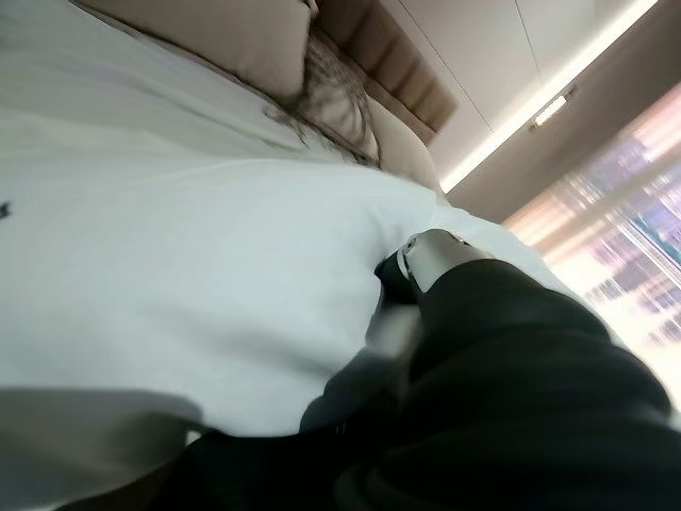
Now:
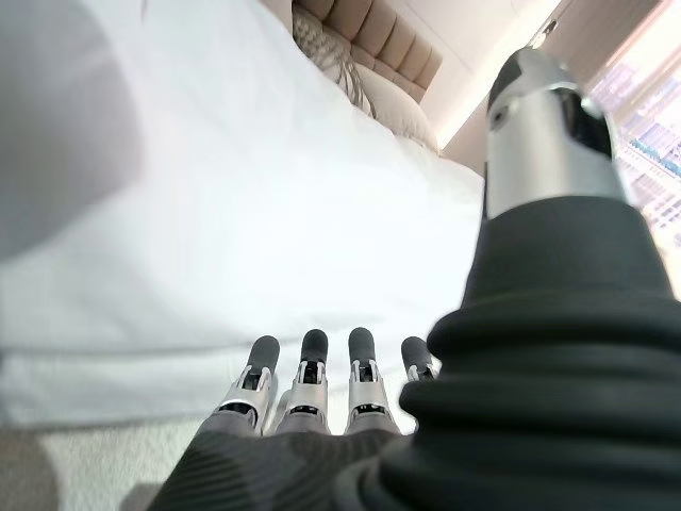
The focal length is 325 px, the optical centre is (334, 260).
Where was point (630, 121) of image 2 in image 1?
[635, 198]
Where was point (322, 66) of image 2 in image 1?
[331, 99]
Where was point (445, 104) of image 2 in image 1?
[453, 149]
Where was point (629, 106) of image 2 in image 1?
[635, 183]
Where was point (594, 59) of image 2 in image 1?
[607, 130]
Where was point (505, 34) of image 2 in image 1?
[523, 91]
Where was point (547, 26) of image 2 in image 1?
[569, 90]
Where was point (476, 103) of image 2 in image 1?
[486, 154]
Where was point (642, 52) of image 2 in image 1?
[656, 132]
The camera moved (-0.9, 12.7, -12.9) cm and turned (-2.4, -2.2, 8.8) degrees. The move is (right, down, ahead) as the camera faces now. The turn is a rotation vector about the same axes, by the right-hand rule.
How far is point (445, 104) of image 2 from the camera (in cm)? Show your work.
Same point in image 1: (453, 149)
Lens distortion: small
With the camera's turn undone = (453, 149) rotated by (2.4, 2.2, -8.8) degrees = (449, 113)
Parallax in y = 113 − 104 = 9 px, too small to triangulate
Depth by eye ≈ 244.9 cm
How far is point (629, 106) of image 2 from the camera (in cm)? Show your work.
Same point in image 1: (635, 183)
Lens distortion: small
With the camera's turn undone = (635, 183) rotated by (2.4, 2.2, -8.8) degrees = (646, 117)
Parallax in x = 646 − 629 = 17 px
Pixels from centre = 646 − 334 = 312 px
Depth = (focal length × move right − pixels from centre × move ahead) / parallax = (325 × (-0.9) − 312 × (-12.9)) / 17 = (-292.5 − (-4024.8)) / 17 = 3732.3 / 17 = 219.5 cm
